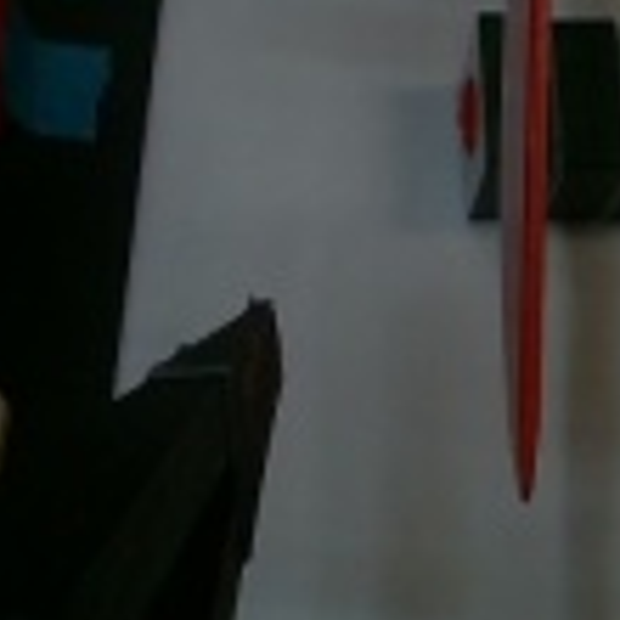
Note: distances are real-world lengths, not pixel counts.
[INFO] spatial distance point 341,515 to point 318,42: 13 cm
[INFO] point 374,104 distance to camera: 32 cm
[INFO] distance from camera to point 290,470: 29 cm
